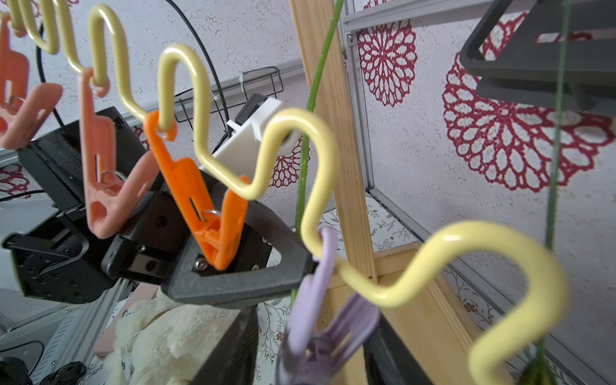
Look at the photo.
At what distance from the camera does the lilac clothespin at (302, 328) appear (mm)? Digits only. 81
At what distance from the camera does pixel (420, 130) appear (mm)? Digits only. 482
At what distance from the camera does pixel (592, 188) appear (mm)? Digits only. 264
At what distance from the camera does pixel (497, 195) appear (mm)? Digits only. 376
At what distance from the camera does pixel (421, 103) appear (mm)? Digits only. 457
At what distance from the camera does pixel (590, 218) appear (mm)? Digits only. 276
